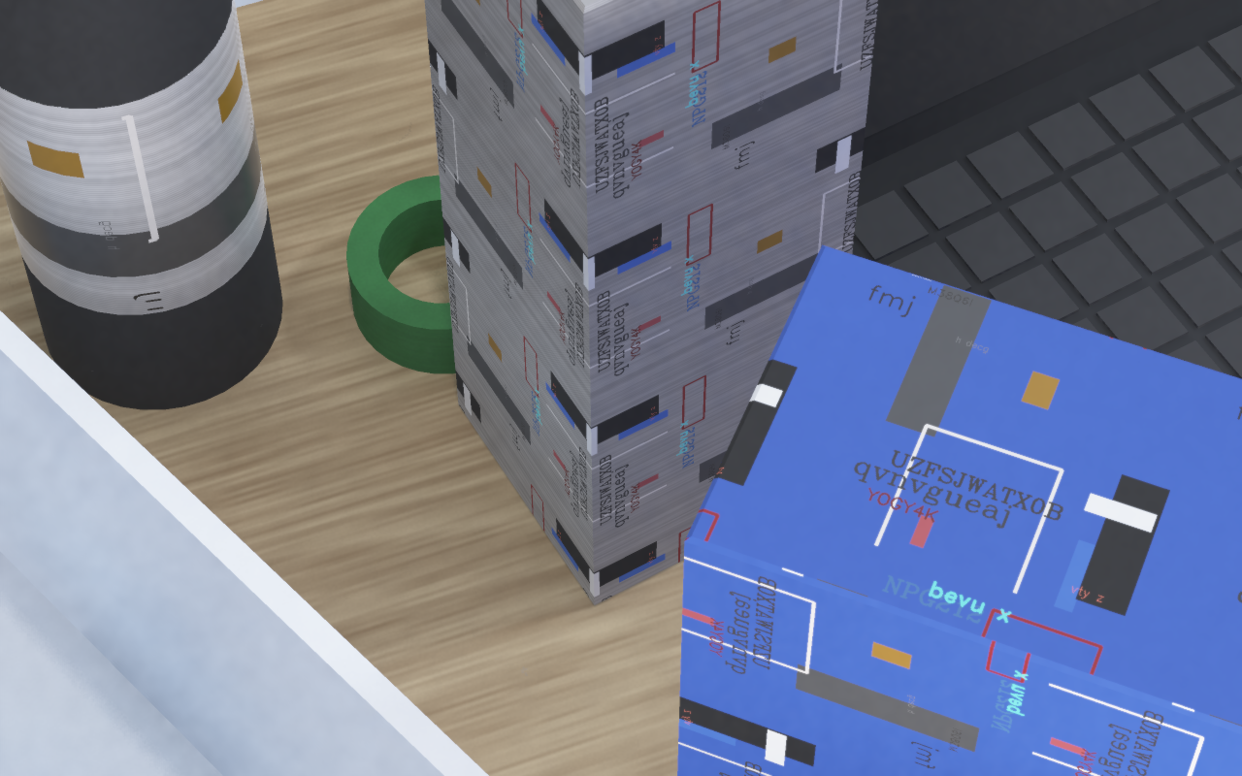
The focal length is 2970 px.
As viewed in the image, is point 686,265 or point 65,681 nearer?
point 686,265

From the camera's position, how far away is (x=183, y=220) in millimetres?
673

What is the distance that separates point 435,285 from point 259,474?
0.07 m

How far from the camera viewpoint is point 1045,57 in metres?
0.77

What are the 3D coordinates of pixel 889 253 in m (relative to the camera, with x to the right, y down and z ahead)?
(0.067, -0.033, 0.740)

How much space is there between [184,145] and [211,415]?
9.5cm

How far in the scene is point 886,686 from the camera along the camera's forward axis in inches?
18.21

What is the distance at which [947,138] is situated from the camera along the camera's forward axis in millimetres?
761

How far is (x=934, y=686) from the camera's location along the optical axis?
0.46 m

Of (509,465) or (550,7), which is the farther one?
(509,465)

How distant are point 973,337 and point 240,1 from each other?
127.8 cm

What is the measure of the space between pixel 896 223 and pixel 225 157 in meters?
0.17

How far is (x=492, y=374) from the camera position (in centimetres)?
68.8

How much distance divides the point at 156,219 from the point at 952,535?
274 mm

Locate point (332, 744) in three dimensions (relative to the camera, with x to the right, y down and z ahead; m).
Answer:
(-0.057, 0.070, 0.583)

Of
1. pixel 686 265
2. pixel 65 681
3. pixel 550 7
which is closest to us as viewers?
pixel 550 7

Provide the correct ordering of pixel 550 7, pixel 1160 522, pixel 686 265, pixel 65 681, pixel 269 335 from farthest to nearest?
pixel 269 335 > pixel 65 681 > pixel 686 265 > pixel 550 7 > pixel 1160 522

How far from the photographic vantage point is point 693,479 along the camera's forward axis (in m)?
0.68

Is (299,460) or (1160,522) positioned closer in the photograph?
(1160,522)

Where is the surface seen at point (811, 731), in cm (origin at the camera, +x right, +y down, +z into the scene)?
(3.1, 5.6, 48.4)

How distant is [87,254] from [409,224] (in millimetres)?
97

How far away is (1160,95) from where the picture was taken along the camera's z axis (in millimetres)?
769

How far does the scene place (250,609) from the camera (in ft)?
1.87
